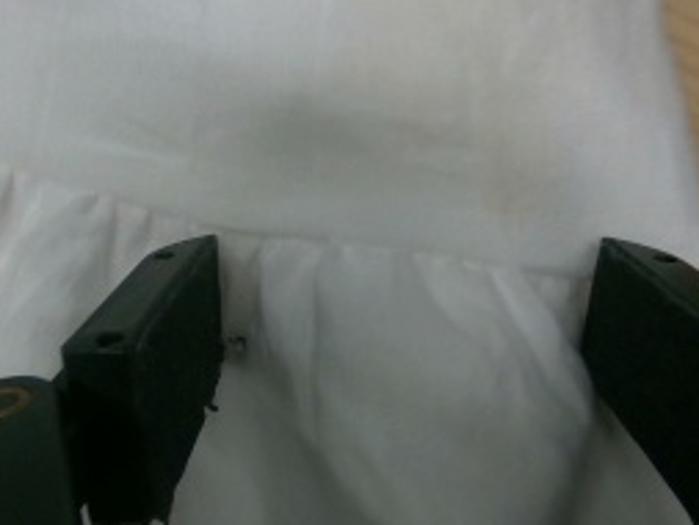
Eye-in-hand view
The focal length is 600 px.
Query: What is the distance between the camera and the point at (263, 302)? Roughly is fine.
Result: About 121 millimeters
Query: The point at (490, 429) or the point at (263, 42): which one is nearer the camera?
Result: The point at (490, 429)
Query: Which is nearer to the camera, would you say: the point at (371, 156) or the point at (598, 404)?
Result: The point at (598, 404)
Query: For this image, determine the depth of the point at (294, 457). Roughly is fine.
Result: About 109 millimeters
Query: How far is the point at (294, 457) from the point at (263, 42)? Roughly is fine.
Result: About 96 millimeters
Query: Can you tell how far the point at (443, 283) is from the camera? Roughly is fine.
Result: About 117 millimeters
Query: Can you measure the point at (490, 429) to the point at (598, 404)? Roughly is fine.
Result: About 19 millimeters
